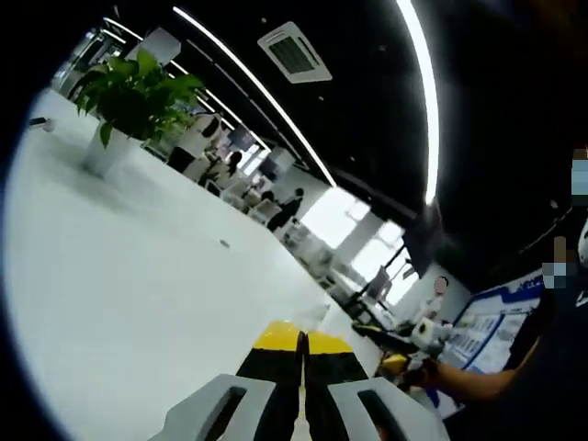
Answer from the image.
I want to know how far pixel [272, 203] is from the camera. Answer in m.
3.1
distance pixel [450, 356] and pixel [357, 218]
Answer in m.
4.1
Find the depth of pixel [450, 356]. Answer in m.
1.8
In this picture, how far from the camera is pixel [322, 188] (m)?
5.9
